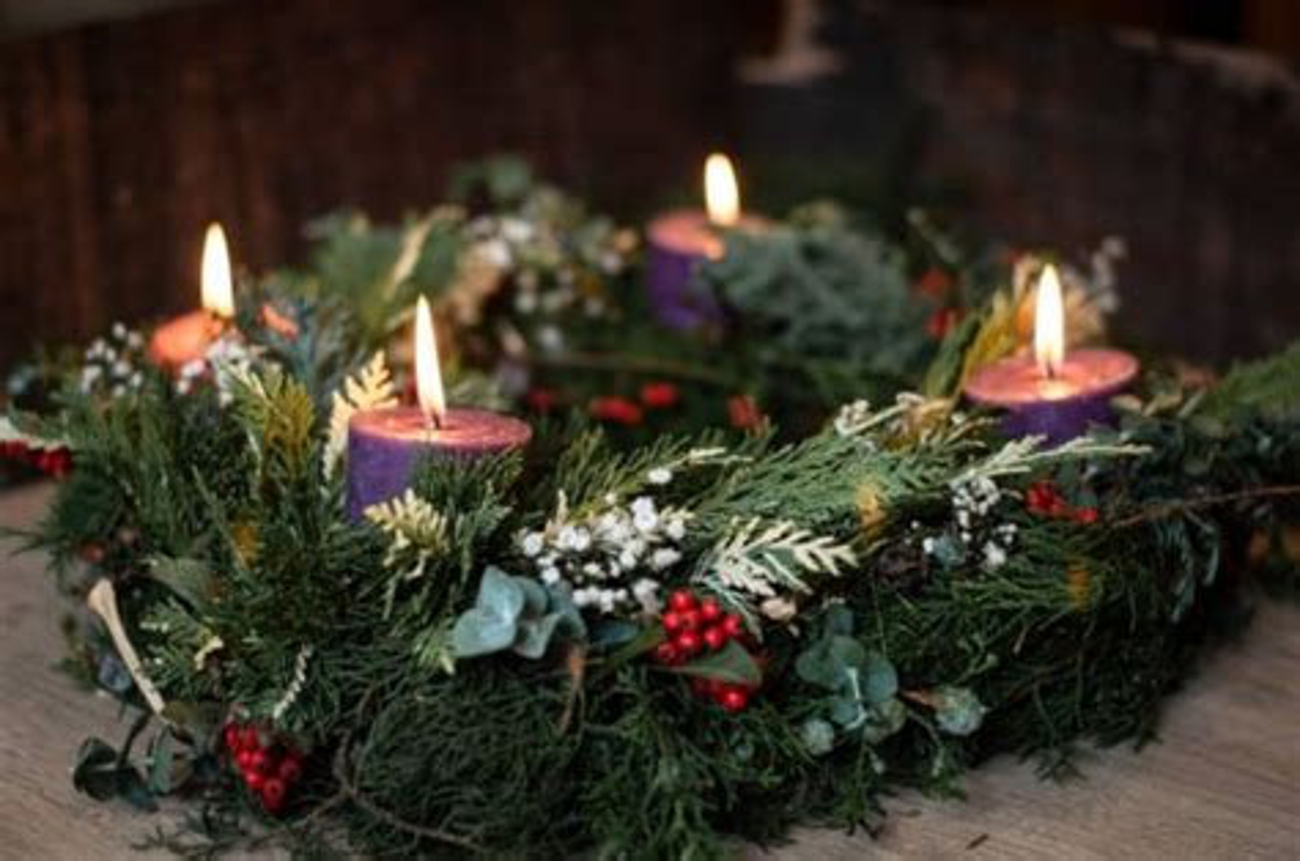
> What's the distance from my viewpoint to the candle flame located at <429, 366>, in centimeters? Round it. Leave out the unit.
118
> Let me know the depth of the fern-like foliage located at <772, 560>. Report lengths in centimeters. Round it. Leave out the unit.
113
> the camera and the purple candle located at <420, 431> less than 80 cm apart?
no
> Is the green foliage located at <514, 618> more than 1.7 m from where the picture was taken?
no
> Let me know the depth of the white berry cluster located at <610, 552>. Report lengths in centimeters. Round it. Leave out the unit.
114
